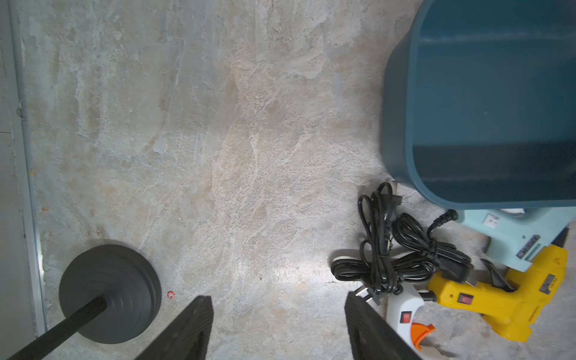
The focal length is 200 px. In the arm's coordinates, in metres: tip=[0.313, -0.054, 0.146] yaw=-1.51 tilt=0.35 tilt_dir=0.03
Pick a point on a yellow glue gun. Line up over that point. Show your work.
Yellow glue gun: pixel (511, 303)
Where the gripper would land: (278, 221)
Gap right in the image ≈ 0.253 m
Gap up in the image ≈ -0.078 m
Image right, in the arm's axes = (cos(yaw), sin(yaw)) = (cos(-1.51), sin(-1.51)) = (0.061, -0.998)
Image up, in the arm's axes = (-sin(yaw), cos(yaw)) = (0.998, 0.061)
Move = gap right × image right + gap up × image up = 0.253 × (0.061, -0.998) + (-0.078) × (0.998, 0.061) = (-0.062, -0.257) m
New position = tip + move = (0.313, -0.054) + (-0.062, -0.257) = (0.251, -0.311) m
Distance to move = √((-0.062)² + (-0.257)²) = 0.264 m
Lined up already (within 0.02 m)? 0.264 ≥ 0.02, so no
